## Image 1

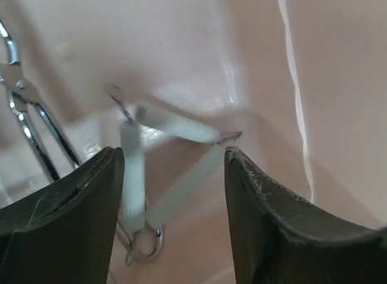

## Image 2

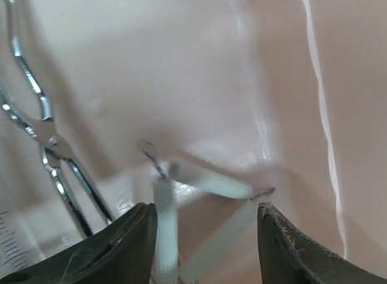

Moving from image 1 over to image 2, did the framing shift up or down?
Up.
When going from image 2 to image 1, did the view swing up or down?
Down.
